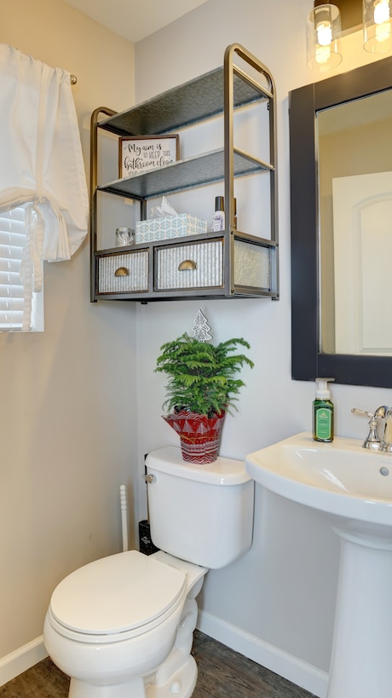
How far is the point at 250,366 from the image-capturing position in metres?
1.66

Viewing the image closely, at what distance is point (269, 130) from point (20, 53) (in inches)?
34.6

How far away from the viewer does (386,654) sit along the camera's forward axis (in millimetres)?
1140

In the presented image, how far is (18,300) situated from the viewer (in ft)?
5.22

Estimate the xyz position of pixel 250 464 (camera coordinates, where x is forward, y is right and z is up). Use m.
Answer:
(1.20, 0.14, -0.30)

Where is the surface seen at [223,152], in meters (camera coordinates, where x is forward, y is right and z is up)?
(1.40, 0.09, 0.62)

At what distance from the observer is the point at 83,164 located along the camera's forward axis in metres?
1.75

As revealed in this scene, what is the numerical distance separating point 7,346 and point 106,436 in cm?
60

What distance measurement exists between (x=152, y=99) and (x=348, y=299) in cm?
100

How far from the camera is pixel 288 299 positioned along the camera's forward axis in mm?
1556

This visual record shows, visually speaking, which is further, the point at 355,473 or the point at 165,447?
the point at 165,447

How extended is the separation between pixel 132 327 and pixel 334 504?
1261 mm

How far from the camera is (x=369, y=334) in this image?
54.9 inches

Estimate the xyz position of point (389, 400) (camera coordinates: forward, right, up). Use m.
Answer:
(1.35, 0.56, -0.15)

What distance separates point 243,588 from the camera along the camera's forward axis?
173 cm

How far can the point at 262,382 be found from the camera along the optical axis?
5.36 ft

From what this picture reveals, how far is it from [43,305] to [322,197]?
1037 millimetres

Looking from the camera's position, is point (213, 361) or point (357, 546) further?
point (213, 361)

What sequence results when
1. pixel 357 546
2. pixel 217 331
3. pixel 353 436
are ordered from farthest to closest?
pixel 217 331
pixel 353 436
pixel 357 546

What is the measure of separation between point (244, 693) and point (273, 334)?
120 centimetres

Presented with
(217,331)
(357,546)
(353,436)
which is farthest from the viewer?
(217,331)

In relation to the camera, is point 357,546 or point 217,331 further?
point 217,331

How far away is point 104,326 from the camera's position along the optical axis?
6.23ft
